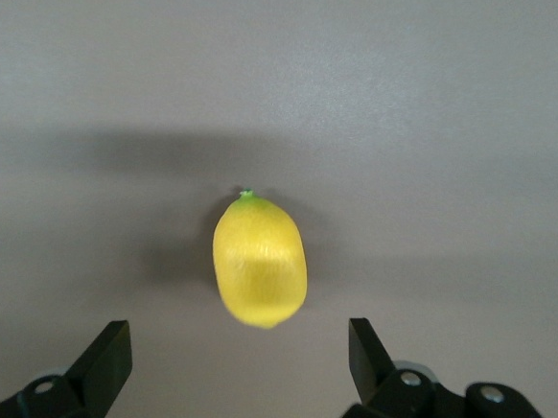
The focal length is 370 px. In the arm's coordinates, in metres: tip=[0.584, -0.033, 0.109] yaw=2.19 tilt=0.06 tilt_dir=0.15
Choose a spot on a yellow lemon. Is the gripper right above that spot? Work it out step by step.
Yellow lemon: at (260, 261)
Going straight down, the gripper lands at: (248, 271)
Offset right in the image ~ 0.006 m
Offset up in the image ~ 0.005 m
Image right, in the arm's axes = (cos(yaw), sin(yaw)) = (cos(2.19), sin(2.19)) = (-0.580, 0.814)
Image up, in the arm's axes = (-sin(yaw), cos(yaw)) = (-0.814, -0.580)
Move = offset right * image right + offset up * image up = 0.006 * (-0.580, 0.814) + 0.005 * (-0.814, -0.580) = (-0.008, 0.002) m
Goal = tip + move = (0.584, -0.033) + (-0.008, 0.002) = (0.576, -0.031) m
Length of the move = sqrt((-0.008)**2 + 0.002**2) = 0.008 m
Lined up (within 0.02 m)? 0.008 < 0.02, so yes
